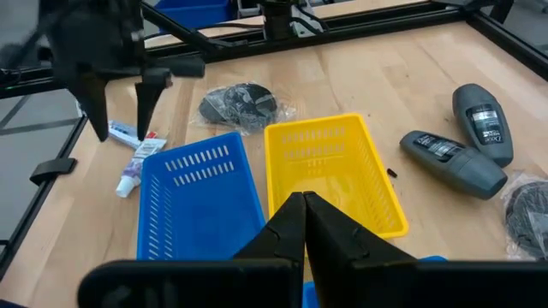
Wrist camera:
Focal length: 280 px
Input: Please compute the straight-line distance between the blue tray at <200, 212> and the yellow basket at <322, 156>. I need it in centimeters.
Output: 16.1 centimeters
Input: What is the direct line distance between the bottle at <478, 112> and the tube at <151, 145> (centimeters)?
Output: 42.5 centimeters
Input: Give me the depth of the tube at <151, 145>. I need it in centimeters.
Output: 39.4 centimeters
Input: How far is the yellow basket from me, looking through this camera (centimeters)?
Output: 34.8 centimeters
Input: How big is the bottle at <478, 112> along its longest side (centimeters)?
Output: 11.1 centimeters
